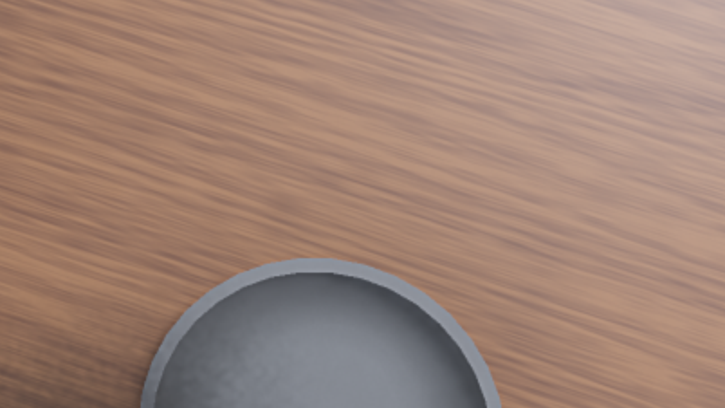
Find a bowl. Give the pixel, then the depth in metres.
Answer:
(314, 380), 0.242 metres

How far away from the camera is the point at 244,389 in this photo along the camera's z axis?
9.61 inches

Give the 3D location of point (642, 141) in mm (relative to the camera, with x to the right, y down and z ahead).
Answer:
(63, -14, 229)

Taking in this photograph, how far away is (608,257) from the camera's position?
234 mm

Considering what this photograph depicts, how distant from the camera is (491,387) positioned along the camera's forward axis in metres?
0.218

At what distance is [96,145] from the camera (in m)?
0.244

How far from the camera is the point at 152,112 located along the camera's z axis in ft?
0.793

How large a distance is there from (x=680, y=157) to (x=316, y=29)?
0.284ft

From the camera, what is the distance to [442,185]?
23.6 cm

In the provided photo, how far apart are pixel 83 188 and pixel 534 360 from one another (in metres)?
0.113

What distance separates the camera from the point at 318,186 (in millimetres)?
239

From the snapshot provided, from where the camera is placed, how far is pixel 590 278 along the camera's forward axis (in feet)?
0.771

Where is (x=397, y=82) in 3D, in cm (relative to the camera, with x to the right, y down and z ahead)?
(0.8, -2.8, 23.4)
